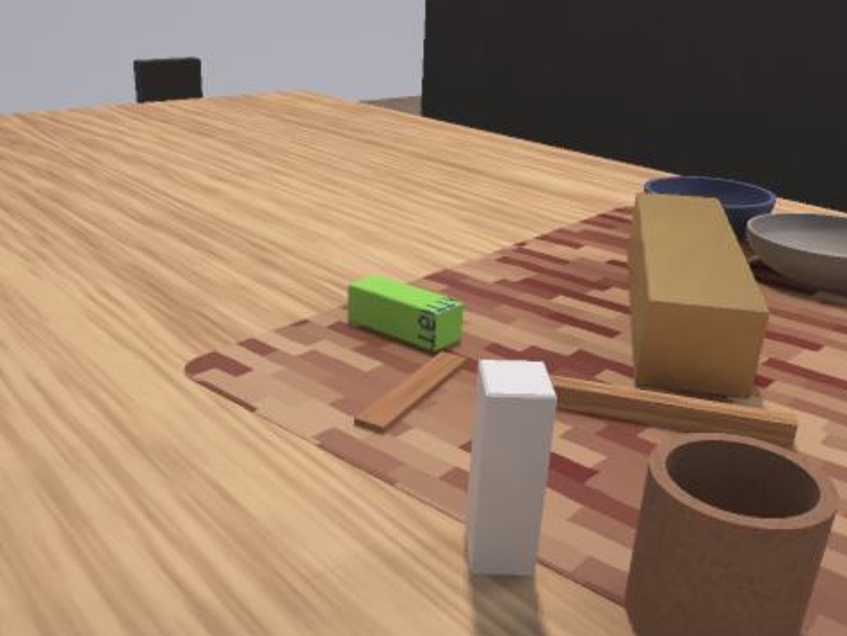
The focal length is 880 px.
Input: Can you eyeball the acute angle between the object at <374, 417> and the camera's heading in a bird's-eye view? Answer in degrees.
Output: 27°
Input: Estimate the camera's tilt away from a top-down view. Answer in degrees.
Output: 68°
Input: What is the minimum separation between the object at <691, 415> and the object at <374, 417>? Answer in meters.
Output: 0.017 m
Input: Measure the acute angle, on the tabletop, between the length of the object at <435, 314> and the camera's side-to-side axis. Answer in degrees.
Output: 39°
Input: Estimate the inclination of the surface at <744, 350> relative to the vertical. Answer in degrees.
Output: 0°
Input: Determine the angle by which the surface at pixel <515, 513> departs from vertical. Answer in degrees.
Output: 0°
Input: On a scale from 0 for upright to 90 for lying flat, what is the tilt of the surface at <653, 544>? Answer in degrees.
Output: 0°
